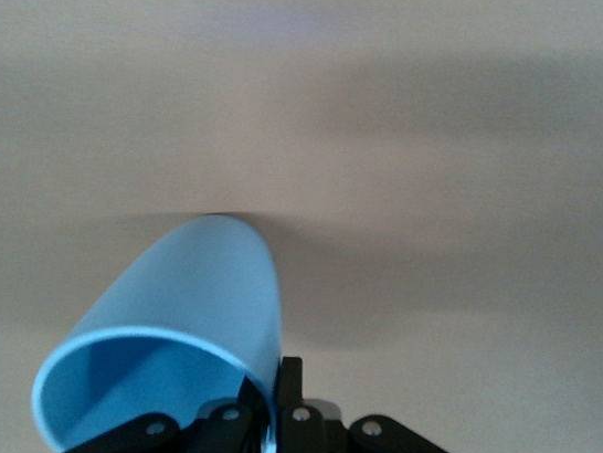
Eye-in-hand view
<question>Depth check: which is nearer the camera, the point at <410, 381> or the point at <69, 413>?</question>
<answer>The point at <69, 413>.</answer>
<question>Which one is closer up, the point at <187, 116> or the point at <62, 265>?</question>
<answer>The point at <187, 116>.</answer>
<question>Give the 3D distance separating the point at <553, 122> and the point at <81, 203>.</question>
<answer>226 millimeters.</answer>
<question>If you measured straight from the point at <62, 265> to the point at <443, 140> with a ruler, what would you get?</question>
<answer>205 millimeters.</answer>
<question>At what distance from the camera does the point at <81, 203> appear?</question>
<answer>212 millimeters.</answer>
